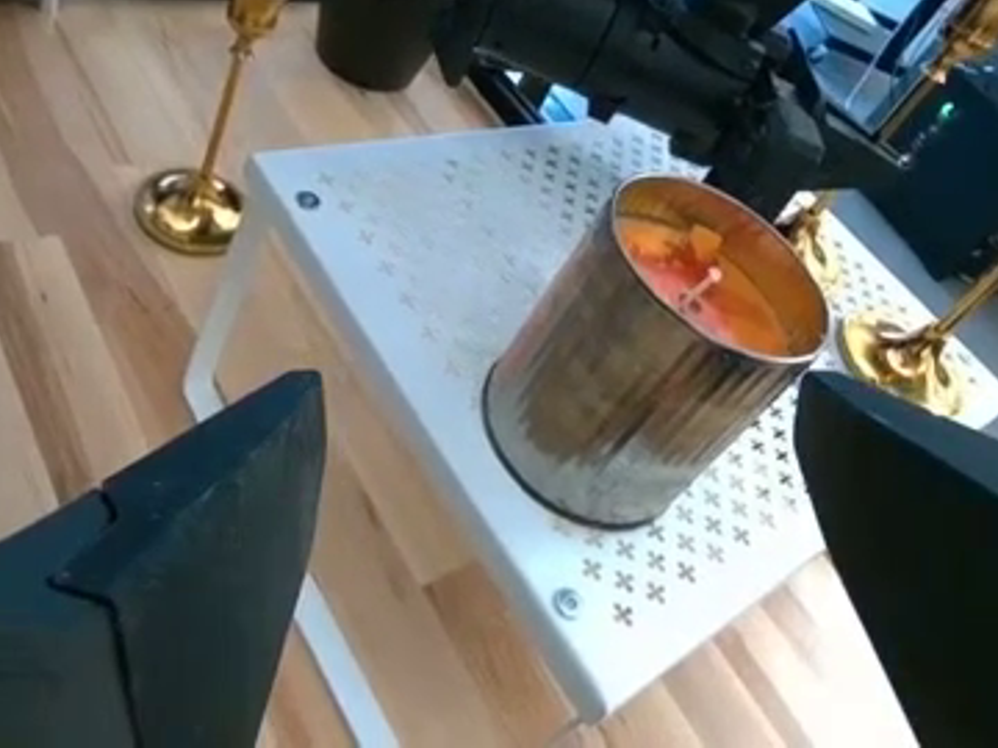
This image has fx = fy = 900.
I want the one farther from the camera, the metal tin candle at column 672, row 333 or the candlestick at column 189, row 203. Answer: the candlestick
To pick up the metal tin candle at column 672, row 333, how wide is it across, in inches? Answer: about 2.8in
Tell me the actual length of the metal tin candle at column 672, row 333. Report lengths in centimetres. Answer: about 11.5cm
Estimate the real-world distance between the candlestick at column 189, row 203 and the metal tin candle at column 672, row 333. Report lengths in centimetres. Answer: about 36.1cm
